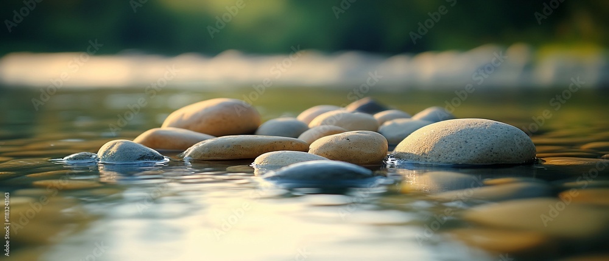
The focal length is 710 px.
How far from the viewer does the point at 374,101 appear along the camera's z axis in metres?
10.9

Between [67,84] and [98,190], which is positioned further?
[67,84]

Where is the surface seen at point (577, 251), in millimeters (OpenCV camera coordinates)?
(1285, 572, 3338)

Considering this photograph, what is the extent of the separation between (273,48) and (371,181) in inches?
1426

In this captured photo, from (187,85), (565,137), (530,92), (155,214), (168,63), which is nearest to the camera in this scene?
(155,214)

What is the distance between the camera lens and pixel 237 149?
667 cm

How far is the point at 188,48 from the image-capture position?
4366 centimetres

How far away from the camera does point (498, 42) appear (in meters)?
36.5

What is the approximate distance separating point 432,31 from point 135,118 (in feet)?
90.6

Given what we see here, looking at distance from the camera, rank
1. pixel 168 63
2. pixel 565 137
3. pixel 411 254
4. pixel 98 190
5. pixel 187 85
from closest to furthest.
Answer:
pixel 411 254 → pixel 98 190 → pixel 565 137 → pixel 187 85 → pixel 168 63

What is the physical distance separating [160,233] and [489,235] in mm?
1714

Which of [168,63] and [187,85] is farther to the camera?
[168,63]

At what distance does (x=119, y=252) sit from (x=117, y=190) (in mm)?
1627

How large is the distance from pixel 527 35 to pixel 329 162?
33583mm

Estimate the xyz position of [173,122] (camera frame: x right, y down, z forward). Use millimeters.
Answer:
(-1611, -98, 8727)

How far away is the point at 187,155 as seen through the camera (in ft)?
22.4

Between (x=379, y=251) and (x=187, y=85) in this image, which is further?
(x=187, y=85)

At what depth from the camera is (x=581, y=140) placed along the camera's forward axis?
313 inches

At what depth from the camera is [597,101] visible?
16.1 meters

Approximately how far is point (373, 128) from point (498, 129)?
7.81 ft

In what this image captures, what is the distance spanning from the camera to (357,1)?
42.4 metres

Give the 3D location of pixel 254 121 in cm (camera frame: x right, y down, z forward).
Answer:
(-61, -11, 866)

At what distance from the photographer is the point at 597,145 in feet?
24.5
